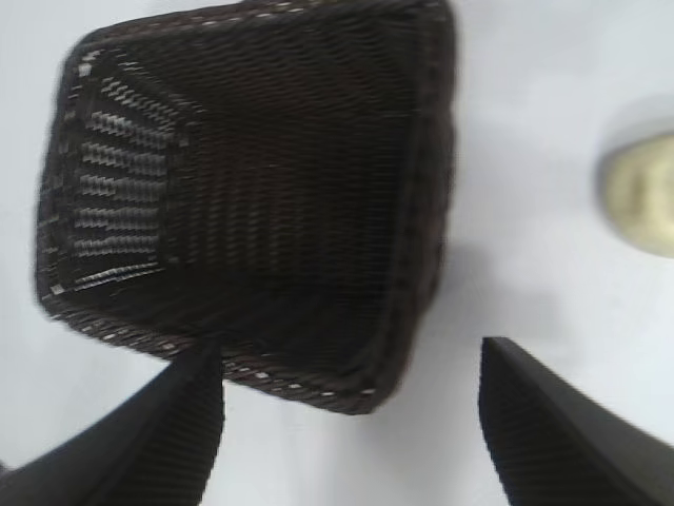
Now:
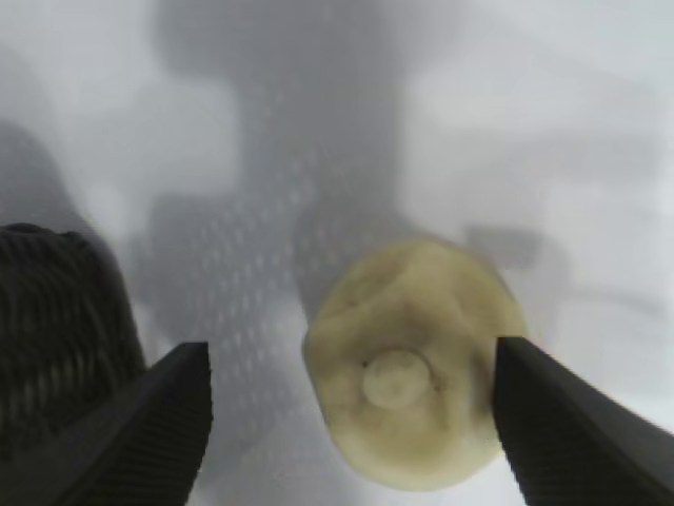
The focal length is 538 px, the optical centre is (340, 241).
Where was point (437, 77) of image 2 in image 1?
out of view
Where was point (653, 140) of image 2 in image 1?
out of view
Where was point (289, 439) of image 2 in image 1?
[544, 252]
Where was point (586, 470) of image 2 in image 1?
on the gripper
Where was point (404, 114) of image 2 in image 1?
out of view
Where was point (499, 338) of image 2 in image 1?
on the gripper
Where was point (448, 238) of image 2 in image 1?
out of view
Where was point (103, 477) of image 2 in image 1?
on the gripper
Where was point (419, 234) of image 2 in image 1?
out of view
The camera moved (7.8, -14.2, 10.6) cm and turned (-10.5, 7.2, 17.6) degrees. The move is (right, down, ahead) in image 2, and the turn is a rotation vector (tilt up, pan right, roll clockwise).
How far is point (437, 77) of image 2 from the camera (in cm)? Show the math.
Match in image 1: out of view, so can't triangulate
Depth by eye ≈ 15.0 cm
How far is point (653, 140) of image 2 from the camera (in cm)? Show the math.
Match in image 1: out of view, so can't triangulate
Depth by eye ≈ 13.2 cm
